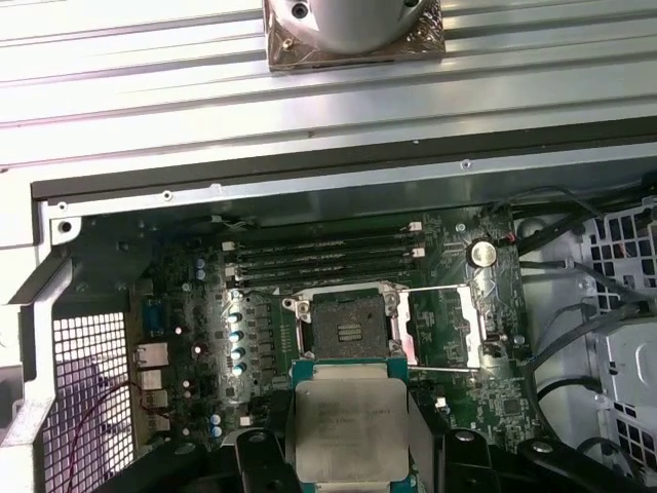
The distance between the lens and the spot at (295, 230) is 33.4 cm.
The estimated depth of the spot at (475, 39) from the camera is 36.5 cm.
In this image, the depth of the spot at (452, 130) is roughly 35.9 cm.
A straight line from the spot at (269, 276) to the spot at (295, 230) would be 4.3 cm long.
